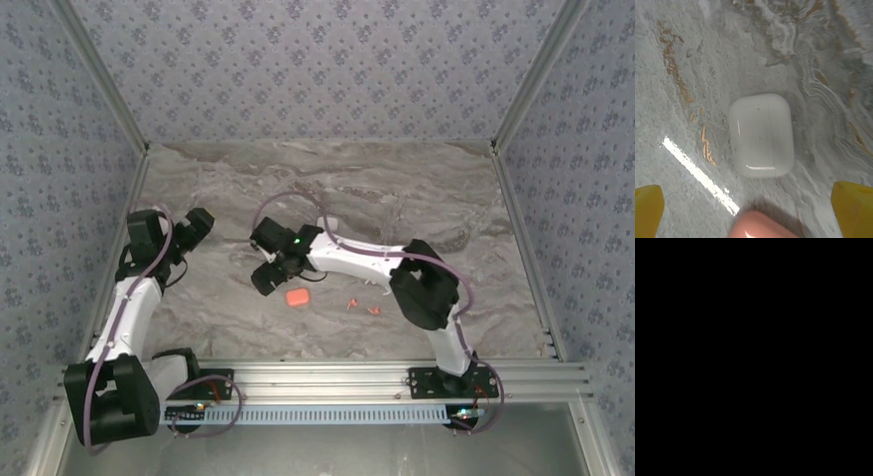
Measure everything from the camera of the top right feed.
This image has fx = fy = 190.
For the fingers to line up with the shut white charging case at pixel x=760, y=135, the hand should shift one centimetre to the right.
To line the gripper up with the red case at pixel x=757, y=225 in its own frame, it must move six centimetres down.
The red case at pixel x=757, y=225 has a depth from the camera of fourteen centimetres.
